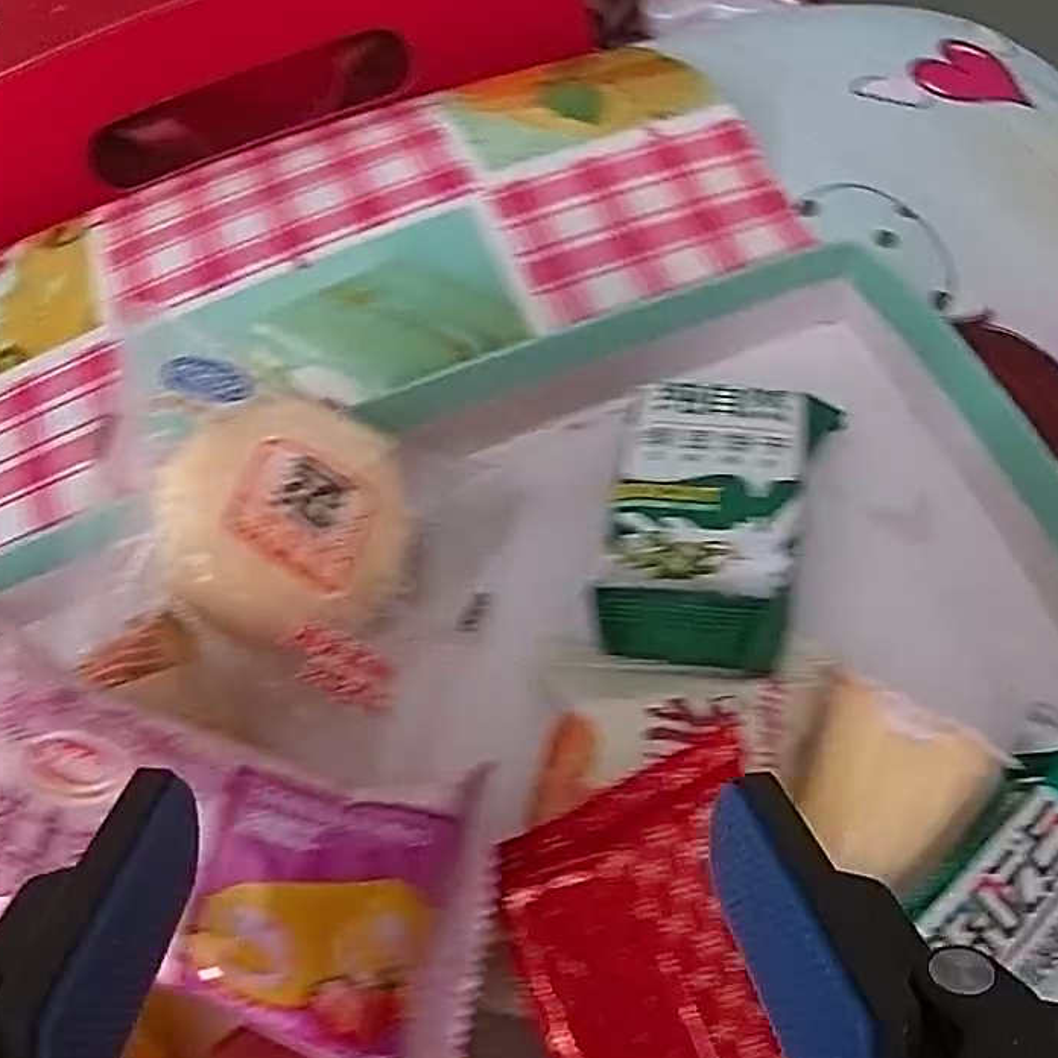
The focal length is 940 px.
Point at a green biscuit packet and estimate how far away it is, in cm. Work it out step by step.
Location: (712, 514)
Edge pixels: (609, 504), (797, 548)
Apparent span = sqrt((797 - 609)^2 + (548 - 504)^2) = 193 px
Physical span: about 4.3 cm
Depth = focal length * physical span / apparent span = 940 * 4.3 / 193 = 20.9 cm
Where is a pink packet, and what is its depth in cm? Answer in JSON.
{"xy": [309, 894], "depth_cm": 14.5}
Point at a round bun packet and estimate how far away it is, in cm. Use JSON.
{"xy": [286, 514], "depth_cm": 19.1}
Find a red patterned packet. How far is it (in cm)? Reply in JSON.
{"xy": [674, 1000], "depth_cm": 15.4}
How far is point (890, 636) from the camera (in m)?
0.209
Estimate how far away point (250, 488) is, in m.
0.189
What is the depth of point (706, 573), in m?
0.191
